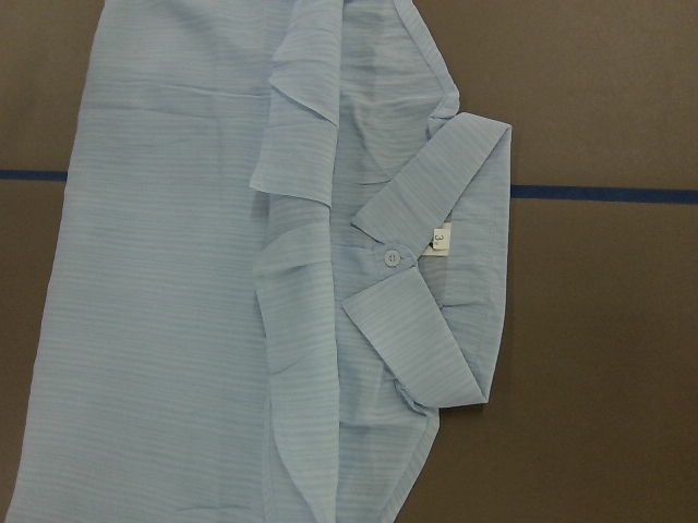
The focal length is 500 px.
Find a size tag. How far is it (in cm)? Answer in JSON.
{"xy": [440, 245], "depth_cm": 37.4}
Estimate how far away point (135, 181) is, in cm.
45.3
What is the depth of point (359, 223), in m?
0.396
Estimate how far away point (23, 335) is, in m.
0.455
